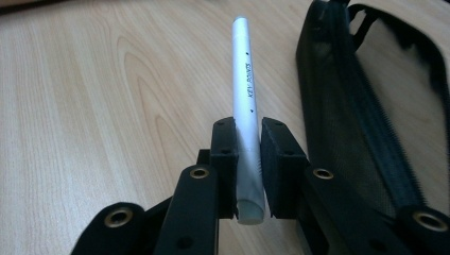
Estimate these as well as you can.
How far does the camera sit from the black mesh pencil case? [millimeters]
123
